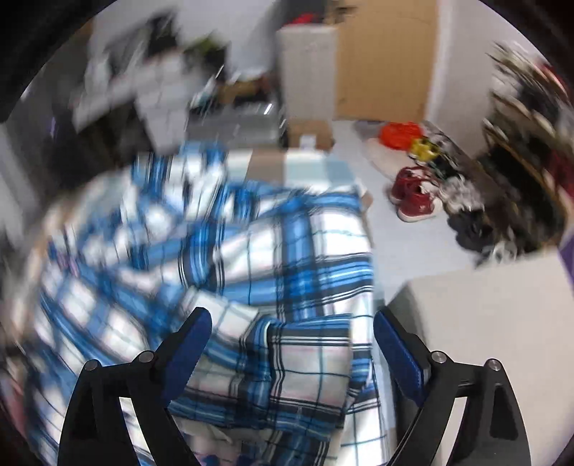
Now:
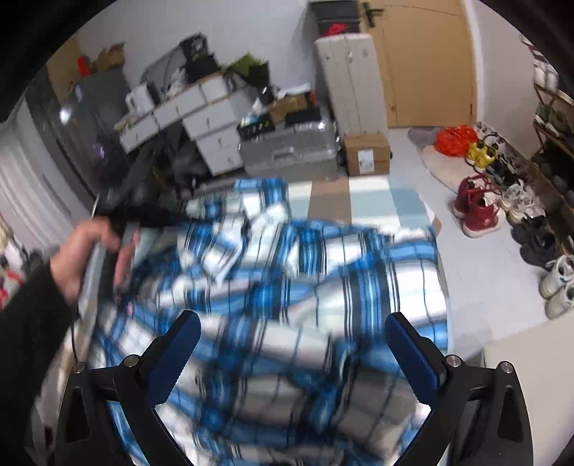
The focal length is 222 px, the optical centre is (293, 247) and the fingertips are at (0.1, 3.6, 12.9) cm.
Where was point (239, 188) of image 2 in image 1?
[183, 151]
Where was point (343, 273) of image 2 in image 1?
[272, 213]
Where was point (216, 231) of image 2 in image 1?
[159, 191]
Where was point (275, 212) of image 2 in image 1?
[215, 173]
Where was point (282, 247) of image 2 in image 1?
[219, 202]
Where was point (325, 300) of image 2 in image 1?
[256, 236]
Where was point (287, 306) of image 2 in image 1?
[221, 242]
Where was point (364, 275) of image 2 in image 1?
[291, 215]
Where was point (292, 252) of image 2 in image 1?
[228, 203]
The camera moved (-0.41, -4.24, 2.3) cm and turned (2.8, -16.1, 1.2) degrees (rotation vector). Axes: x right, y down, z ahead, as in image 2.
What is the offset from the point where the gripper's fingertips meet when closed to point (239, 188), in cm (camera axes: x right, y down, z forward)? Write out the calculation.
Same point in image 1: (183, 151)
Lens distortion: too large to triangulate
Depth ≈ 29.8 cm
Right of the camera ≈ -7.6 cm
Down from the camera ≈ -8.4 cm
From the fingertips = (right, down, depth) - fingertips = (-7.6, -8.4, 29.8) - (0.1, 3.6, 12.9) = (-7.7, -12.0, 16.9) cm
Between the fingers? no
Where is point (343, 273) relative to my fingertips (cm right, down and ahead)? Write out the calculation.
Same point in image 1: (272, 213)
Lens distortion: small
Without the rotation = (272, 213) rotated by (-2.8, 16.1, -1.2) degrees = (334, 224)
Parallax in y = 224 - 273 = -49 px
Pixels from centre = 224 - 247 = -23 px
Depth = (focal length · move down - pixels from centre · move ahead) / parallax = (222 · (-4.24) - (-23) · 2.3) / (-49) = (-941.28 - (-52.9)) / (-49) = -888.38 / (-49) = 18.1 cm
Right of the camera = (x - centre x) · depth / focal length = (343 - 293) · 18.1 / 222 = 4.1 cm
Down from the camera = (y - centre y) · depth / focal length = (273 - 247) · 18.1 / 222 = 2.1 cm
From the fingertips = (right, down, depth) - fingertips = (4.1, 2.1, 18.1) - (0.1, 3.6, 12.9) = (4.0, -1.5, 5.2) cm
Between the fingers? no
